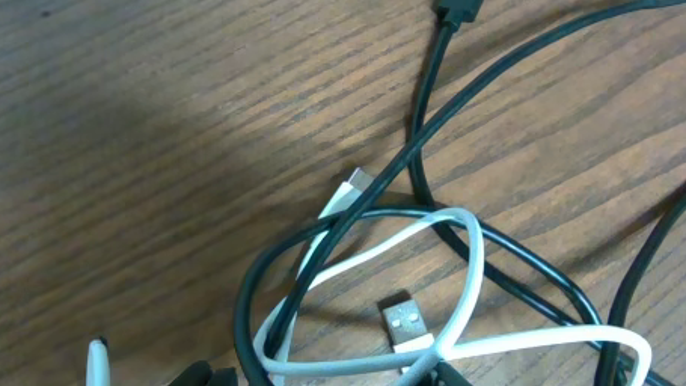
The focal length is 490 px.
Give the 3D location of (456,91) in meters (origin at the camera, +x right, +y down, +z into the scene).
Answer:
(0.043, -0.038, 0.190)

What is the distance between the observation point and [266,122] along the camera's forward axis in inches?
6.87

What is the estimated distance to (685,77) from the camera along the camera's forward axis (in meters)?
0.210

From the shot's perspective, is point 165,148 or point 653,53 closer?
point 165,148

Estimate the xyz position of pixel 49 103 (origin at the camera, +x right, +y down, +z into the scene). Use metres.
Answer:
(-0.100, -0.031, 0.163)

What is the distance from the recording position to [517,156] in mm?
188

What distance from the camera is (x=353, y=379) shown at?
0.158 metres

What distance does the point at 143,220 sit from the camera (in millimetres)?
159

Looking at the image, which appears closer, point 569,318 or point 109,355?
point 109,355

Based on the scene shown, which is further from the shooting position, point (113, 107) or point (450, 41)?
point (450, 41)

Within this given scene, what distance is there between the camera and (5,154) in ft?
0.513

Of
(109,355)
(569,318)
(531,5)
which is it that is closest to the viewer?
(109,355)

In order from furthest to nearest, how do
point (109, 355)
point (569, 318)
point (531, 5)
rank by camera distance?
point (531, 5) → point (569, 318) → point (109, 355)

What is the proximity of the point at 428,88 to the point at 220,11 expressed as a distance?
8.2cm

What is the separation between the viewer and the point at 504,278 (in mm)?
173

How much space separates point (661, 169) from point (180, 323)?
0.189 metres

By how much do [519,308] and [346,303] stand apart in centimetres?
6.2

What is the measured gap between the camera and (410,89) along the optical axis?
0.614 feet

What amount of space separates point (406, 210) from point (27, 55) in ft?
0.464

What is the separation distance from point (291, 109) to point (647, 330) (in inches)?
6.00

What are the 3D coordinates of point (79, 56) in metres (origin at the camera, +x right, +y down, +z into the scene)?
(-0.092, -0.048, 0.169)

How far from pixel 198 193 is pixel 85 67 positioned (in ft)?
0.197

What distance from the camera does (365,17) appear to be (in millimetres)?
192
